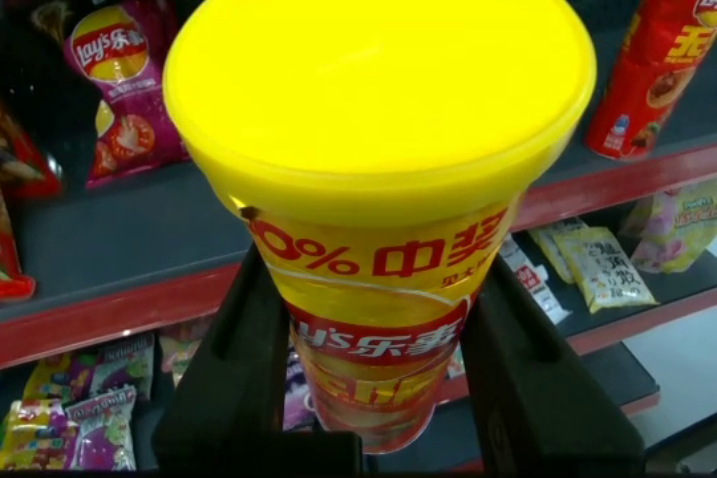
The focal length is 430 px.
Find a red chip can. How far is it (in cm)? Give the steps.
Pixel: (675, 27)
Opposite edges: (621, 50), (684, 87)
Size in the image = √((684 − 621)² + (87 − 50)²) = 73 px
True size ≈ 6.7 cm
Depth = focal length × true size ÷ size in the image = 430 × 6.7 ÷ 73 = 39.5 cm
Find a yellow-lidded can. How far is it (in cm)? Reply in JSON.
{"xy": [377, 114], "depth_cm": 5.5}
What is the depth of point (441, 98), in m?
0.06
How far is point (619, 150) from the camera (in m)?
0.44
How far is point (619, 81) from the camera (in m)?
0.43
